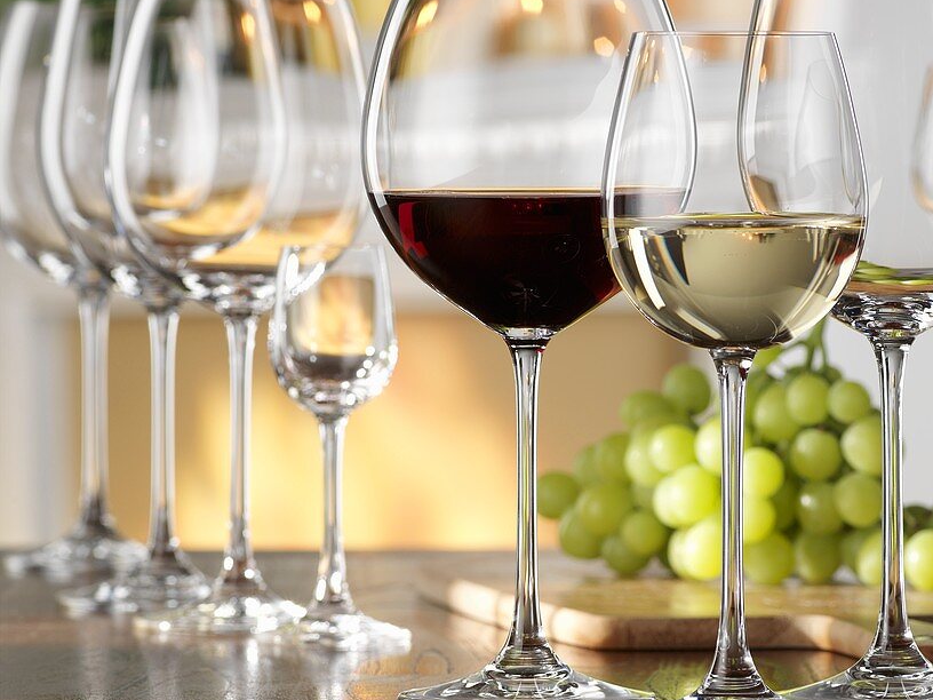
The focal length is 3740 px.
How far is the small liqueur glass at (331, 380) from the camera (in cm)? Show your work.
Endpoints: (351, 247), (368, 655)
Actual size ≈ 15.9 cm
Apparent size = √((368 - 351)² + (655 - 247)²) = 408 px
Depth = focal length · actual size / apparent size = 3740 · 15.9 / 408 = 145.8 cm
